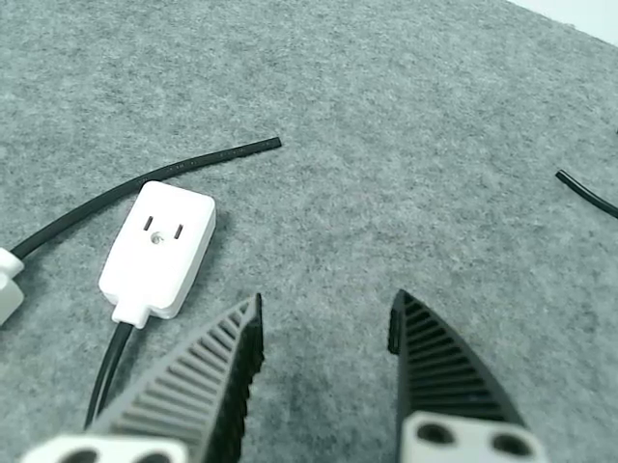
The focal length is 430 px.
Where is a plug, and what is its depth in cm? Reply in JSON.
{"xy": [159, 246], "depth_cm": 16.1}
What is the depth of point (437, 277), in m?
0.197
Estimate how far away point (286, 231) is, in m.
0.195
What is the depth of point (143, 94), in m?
0.223
